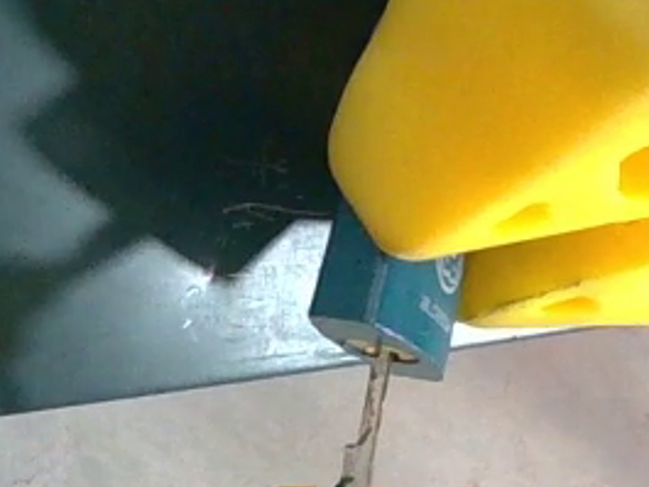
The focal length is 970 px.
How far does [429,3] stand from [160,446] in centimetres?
13.1

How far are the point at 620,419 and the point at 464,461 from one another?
65 mm

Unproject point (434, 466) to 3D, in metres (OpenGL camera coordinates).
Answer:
(0.026, -0.052, -0.228)

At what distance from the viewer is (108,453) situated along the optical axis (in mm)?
186

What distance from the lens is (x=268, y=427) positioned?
209 millimetres

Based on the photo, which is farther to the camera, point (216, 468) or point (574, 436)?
point (574, 436)

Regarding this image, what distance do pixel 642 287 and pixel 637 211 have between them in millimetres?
21

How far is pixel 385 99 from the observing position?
0.297ft

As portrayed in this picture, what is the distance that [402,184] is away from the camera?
0.090 meters

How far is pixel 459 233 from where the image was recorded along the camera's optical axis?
8.6 cm

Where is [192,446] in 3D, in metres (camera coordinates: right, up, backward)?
(-0.027, -0.041, -0.196)

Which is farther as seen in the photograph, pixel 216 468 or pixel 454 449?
pixel 454 449

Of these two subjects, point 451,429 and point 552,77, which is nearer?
point 552,77

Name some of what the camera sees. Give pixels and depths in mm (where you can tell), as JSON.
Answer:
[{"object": "key", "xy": [361, 439]}, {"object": "padlock", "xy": [383, 309], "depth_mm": 95}]

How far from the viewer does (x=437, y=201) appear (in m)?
0.086

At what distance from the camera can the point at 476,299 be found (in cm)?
10.5

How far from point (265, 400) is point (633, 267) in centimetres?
13.1

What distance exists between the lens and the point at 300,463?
0.682ft
